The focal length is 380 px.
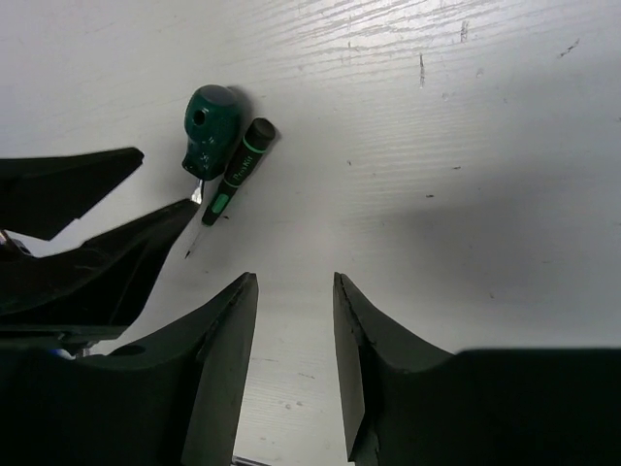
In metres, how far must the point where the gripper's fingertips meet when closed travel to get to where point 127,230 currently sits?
0.096

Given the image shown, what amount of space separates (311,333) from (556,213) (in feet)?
0.629

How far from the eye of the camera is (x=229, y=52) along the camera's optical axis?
232 millimetres

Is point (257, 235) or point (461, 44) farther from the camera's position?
point (257, 235)

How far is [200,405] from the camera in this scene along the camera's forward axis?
0.243 ft

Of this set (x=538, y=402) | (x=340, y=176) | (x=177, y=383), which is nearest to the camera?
(x=538, y=402)

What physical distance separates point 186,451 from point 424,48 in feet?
0.653

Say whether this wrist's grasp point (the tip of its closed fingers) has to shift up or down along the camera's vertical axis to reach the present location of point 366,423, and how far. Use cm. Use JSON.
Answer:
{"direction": "down", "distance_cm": 1.8}

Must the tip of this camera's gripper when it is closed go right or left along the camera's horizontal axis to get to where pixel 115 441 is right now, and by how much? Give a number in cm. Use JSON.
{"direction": "left", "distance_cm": 1.9}

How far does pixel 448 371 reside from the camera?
0.039 meters

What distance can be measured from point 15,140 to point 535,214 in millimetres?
431

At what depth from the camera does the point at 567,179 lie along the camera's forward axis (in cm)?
19.1

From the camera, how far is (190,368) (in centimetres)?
6.9

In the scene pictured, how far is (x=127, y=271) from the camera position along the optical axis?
200mm

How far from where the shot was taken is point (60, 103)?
12.06 inches

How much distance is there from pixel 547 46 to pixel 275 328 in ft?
0.862

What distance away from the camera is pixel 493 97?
189 mm

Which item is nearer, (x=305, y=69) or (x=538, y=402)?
(x=538, y=402)

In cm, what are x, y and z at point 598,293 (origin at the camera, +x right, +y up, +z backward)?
(16.0, -3.1, -20.9)

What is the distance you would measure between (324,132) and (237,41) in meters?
0.076

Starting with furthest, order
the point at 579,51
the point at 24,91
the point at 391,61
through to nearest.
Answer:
the point at 24,91
the point at 391,61
the point at 579,51

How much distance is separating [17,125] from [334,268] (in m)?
0.315

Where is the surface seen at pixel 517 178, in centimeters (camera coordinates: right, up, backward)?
(11.0, 3.2, -20.0)

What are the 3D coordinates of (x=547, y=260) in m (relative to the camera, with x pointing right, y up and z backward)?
(0.134, -0.012, -0.212)

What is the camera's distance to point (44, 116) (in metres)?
0.321

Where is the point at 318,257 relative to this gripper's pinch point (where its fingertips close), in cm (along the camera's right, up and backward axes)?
(1.2, 0.3, -12.3)
